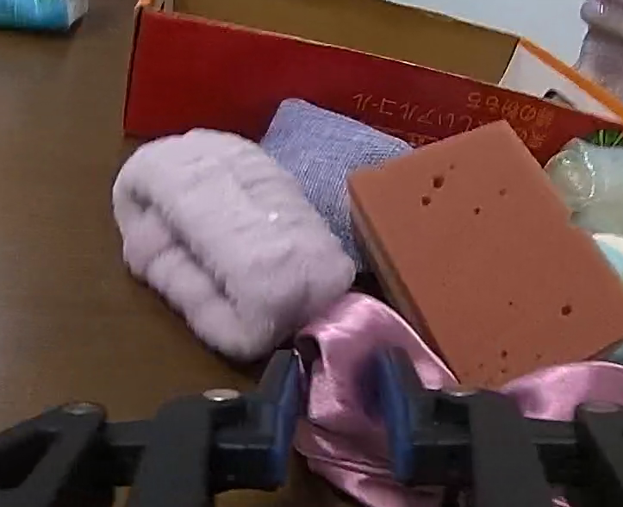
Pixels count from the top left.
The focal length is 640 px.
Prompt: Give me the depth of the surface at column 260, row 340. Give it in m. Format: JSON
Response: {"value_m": 0.197}

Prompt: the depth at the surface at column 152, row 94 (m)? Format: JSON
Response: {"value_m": 0.313}

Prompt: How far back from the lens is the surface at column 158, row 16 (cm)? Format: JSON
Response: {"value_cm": 29.1}

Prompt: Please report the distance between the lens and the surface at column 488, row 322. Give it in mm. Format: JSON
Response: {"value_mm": 195}

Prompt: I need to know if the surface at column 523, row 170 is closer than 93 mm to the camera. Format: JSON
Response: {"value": false}

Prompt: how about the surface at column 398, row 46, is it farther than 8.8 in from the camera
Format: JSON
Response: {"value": true}

